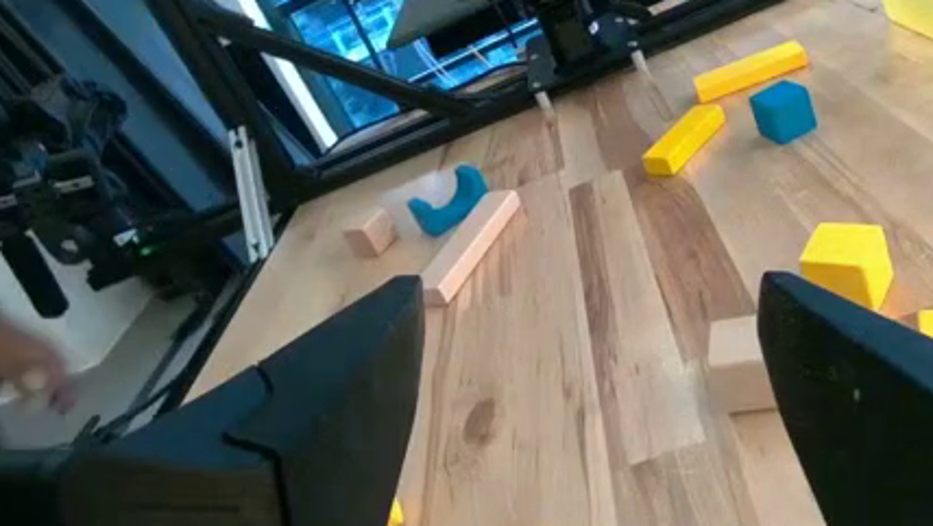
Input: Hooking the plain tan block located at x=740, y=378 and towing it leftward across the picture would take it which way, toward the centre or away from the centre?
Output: toward the centre
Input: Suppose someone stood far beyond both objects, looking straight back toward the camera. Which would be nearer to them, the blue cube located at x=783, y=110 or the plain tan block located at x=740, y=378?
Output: the blue cube
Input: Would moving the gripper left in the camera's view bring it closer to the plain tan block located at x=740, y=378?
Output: no
